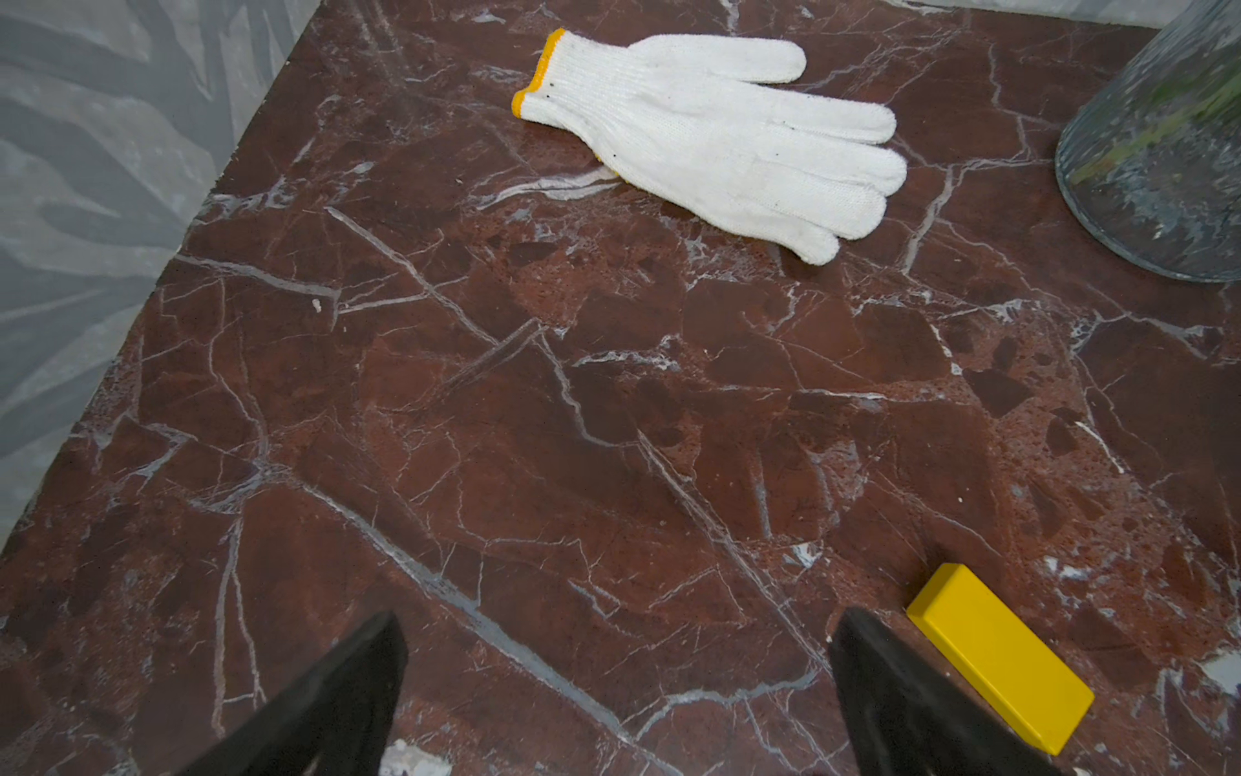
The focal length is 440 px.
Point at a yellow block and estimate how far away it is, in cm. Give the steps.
Position in the image: (1010, 667)
Opposite edges: (973, 686), (1029, 629)
Size in pixels = √((1029 - 973)² + (686 - 629)²) = 80 px
Physical size ≈ 3.1 cm
Depth = focal length · physical size / size in pixels = 440 · 3.1 / 80 = 17.1 cm
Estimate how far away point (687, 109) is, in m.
0.271
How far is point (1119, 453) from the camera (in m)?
0.208
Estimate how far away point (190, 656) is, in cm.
19.1
